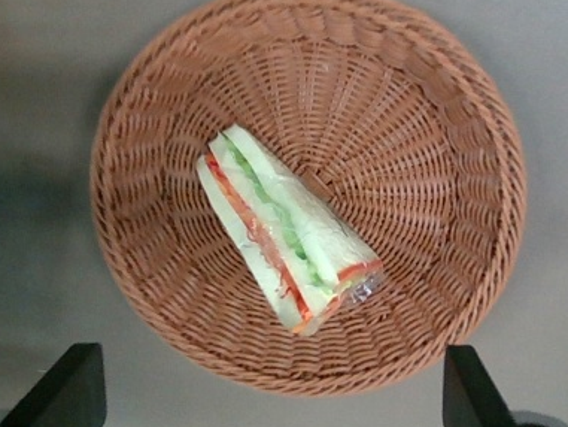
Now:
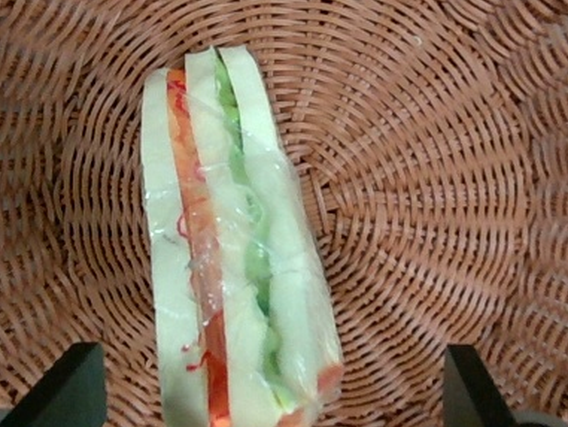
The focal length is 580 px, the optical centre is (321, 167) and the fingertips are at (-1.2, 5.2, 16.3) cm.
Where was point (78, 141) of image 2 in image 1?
[171, 169]
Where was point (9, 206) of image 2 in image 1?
[143, 219]
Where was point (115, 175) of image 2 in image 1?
[196, 189]
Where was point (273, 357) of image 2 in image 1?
[316, 275]
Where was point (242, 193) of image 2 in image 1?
[269, 207]
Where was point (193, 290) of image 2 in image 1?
[268, 263]
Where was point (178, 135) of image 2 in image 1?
[226, 191]
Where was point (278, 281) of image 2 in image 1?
[303, 241]
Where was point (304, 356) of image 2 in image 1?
[329, 269]
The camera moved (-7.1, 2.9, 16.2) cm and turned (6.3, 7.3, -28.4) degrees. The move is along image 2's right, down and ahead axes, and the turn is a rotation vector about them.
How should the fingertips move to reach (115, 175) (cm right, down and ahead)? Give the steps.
In image 1: (196, 189)
Lens distortion: small
Without the rotation = (196, 189) rotated by (-6.3, -7.3, 28.4) degrees = (107, 169)
Shift in x = 107 - 115 = -8 px, too small to triangulate
Depth by eye ≈ 26.3 cm
Right of the camera = (x - centre x) · depth / focal length = (115 - 321) · 26.3 / 580 = -9.3 cm
Down from the camera = (y - centre y) · depth / focal length = (175 - 167) · 26.3 / 580 = 0.4 cm
From the fingertips = (right, down, depth) - fingertips = (-9.3, 0.4, 26.3) - (-1.2, 5.2, 16.3) = (-8.1, -4.8, 10.0) cm
Would closing now pinch that exact spot? no
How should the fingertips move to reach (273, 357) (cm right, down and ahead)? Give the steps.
In image 1: (316, 275)
Lens distortion: small
Without the rotation = (316, 275) rotated by (-6.3, -7.3, 28.4) degrees = (174, 308)
Shift in x = 174 - 273 = -99 px
Pixels from centre = 174 - 321 = -147 px
Depth = (focal length · move right - pixels from centre · move ahead) / shift = (580 · (-7.1) - (-147) · 16.2) / (-99) = (-4118 - (-2381.4)) / (-99) = -1736.6 / (-99) = 17.5 cm
Right of the camera = (x - centre x) · depth / focal length = (273 - 321) · 17.5 / 580 = -1.4 cm
Down from the camera = (y - centre y) · depth / focal length = (357 - 167) · 17.5 / 580 = 5.7 cm
From the fingertips = (right, down, depth) - fingertips = (-1.4, 5.7, 17.5) - (-1.2, 5.2, 16.3) = (-0.2, 0.5, 1.2) cm
Would closing now pinch that exact spot? maybe
